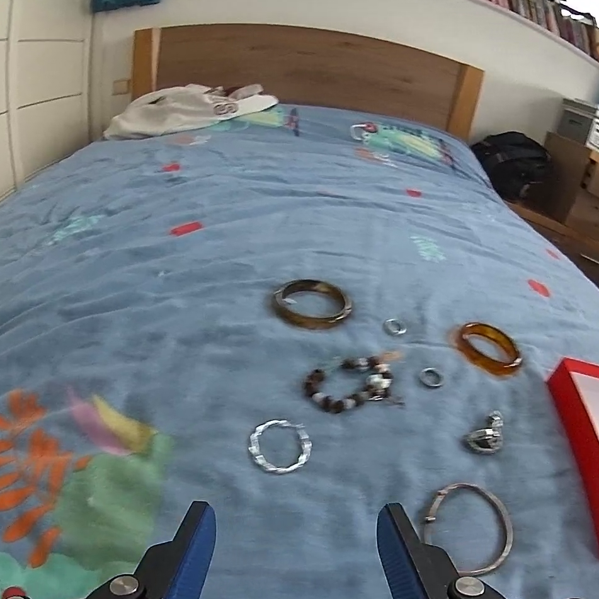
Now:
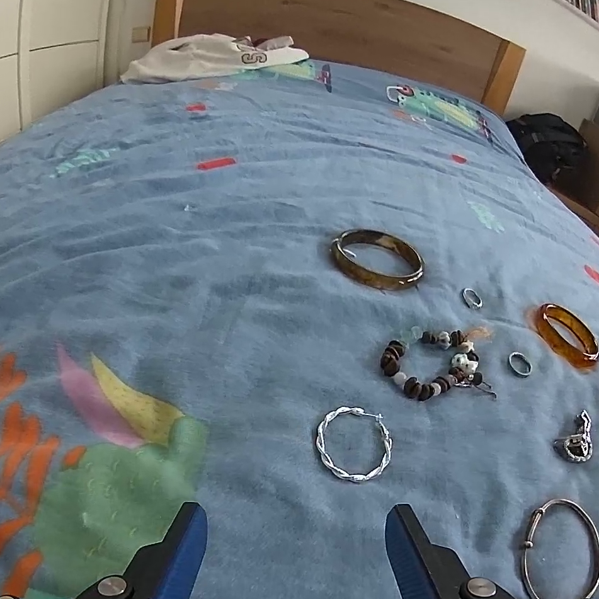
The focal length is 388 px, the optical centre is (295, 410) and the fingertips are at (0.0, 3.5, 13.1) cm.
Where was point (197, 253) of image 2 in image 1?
[168, 312]
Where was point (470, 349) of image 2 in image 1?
[385, 370]
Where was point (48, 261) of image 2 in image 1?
[55, 322]
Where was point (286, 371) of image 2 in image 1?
[231, 398]
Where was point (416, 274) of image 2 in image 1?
[342, 313]
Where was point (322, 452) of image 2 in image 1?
[254, 453]
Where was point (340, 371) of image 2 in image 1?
[271, 395]
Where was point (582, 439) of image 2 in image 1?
[487, 434]
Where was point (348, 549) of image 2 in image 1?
[270, 519]
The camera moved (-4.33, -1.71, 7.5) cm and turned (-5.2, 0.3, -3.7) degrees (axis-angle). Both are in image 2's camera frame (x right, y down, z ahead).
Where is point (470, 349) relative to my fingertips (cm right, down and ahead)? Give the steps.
In image 1: (385, 370)
Lens distortion: too large to triangulate
Estimated depth ≈ 24.4 cm
Right of the camera ≈ 12.0 cm
Down from the camera ≈ -4.2 cm
Offset = (right, down, depth) − fingertips = (12.0, -4.2, 24.4) − (0.0, 3.5, 13.1) = (12.0, -7.7, 11.3) cm
Between the fingers? no
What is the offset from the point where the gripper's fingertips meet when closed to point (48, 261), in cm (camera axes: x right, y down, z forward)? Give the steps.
In image 1: (55, 322)
Lens distortion: too large to triangulate
Estimated depth ≈ 23.1 cm
Right of the camera ≈ -18.4 cm
Down from the camera ≈ -11.1 cm
Offset = (right, down, depth) − fingertips = (-18.4, -11.1, 23.1) − (0.0, 3.5, 13.1) = (-18.4, -14.6, 10.0) cm
Between the fingers? no
